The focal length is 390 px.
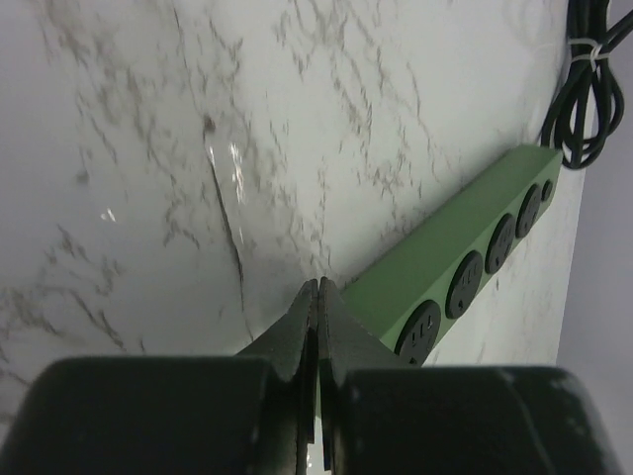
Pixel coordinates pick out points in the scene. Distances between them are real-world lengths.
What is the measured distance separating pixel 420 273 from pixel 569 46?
29.6 cm

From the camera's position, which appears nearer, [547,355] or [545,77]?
[545,77]

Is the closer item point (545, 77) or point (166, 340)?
point (166, 340)

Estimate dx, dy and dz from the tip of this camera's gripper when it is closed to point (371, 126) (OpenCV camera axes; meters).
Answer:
(0.023, -0.067, 0.017)

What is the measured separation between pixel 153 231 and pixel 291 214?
0.051 metres

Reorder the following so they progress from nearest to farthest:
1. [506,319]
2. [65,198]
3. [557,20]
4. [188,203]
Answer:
[65,198], [188,203], [557,20], [506,319]

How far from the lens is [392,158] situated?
0.183 m

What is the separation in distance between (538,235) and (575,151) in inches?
3.46

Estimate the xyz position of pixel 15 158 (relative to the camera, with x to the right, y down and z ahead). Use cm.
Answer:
(-6.6, -1.7, 8.3)

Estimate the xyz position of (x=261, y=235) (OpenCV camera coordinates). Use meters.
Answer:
(-0.021, -0.001, 0.135)

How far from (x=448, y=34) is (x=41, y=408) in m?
0.221

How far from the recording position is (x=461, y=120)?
0.224 metres

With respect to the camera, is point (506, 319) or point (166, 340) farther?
point (506, 319)

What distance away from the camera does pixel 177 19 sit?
0.331 feet

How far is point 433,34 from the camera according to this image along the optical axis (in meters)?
0.186

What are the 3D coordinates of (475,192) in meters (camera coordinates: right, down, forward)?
(0.092, -0.028, 0.232)

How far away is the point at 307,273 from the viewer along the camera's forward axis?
156mm

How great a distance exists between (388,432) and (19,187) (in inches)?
3.69

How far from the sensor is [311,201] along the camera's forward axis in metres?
0.150

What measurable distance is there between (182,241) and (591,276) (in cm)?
66.2

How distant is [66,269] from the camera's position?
94 millimetres

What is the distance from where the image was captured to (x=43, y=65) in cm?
8.3

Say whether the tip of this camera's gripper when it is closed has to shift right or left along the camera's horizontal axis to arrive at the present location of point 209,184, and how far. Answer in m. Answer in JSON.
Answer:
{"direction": "left", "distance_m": 0.033}

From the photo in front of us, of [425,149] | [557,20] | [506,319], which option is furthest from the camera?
[506,319]

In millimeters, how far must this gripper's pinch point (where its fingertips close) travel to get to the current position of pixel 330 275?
19

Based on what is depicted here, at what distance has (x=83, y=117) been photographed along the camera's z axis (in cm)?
9.0

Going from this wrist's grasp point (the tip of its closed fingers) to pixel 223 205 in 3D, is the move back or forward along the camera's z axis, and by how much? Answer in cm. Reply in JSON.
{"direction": "back", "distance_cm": 2.8}
